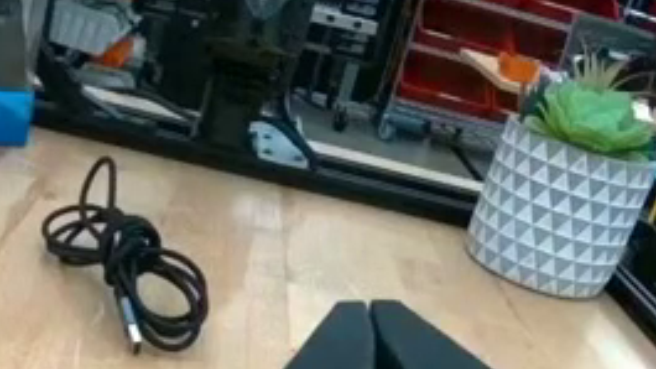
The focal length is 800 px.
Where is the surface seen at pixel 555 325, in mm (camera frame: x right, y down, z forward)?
(170, 106, 607)

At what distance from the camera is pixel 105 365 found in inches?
15.80

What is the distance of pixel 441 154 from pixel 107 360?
3976 mm

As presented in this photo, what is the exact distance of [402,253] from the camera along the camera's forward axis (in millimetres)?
663

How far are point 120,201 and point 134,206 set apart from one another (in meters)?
0.012

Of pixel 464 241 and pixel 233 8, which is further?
pixel 464 241

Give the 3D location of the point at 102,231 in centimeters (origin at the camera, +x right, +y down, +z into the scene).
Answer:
(-14.3, 3.0, 50.1)

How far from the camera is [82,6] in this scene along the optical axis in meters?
2.622

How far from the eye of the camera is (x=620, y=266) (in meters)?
0.714

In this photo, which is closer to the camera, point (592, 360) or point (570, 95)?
point (592, 360)

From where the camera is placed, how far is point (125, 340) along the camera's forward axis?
0.426 m

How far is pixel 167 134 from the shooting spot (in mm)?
726

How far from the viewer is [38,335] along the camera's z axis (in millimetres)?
408

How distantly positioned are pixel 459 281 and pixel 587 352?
11.1 cm

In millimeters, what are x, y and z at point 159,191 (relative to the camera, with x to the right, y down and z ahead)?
(-136, 6, 639)

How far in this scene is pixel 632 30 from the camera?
2.904m

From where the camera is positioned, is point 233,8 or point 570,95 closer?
point 233,8

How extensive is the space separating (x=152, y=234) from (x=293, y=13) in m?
0.180

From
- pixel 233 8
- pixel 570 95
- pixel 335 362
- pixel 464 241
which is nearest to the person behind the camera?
pixel 335 362

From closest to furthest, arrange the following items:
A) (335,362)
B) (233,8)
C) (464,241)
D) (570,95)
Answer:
1. (335,362)
2. (233,8)
3. (570,95)
4. (464,241)

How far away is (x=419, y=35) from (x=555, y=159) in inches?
144.57

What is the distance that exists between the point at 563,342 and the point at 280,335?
223 mm

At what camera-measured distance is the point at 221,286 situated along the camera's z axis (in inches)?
20.37
